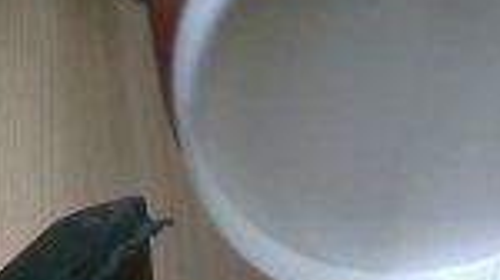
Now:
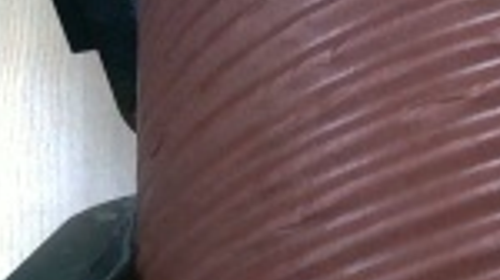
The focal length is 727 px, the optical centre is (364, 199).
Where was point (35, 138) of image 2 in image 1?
[22, 212]
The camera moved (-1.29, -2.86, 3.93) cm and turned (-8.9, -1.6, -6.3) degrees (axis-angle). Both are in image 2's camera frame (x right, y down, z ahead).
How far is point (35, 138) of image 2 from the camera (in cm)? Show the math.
In image 1: (22, 212)
Lens distortion: small
Corrected for the turn = (22, 212) rotated by (8.9, 1.6, 6.3) degrees = (49, 62)
Shift in y = 62 - 138 = -76 px
Pixels from centre = 62 - 199 = -137 px
Depth = (focal length * move down - pixels from centre * move ahead) / shift = (727 * (-2.86) - (-137) * 3.93) / (-76) = (-2079.22 - (-538.41)) / (-76) = -1540.81 / (-76) = 20.3 cm
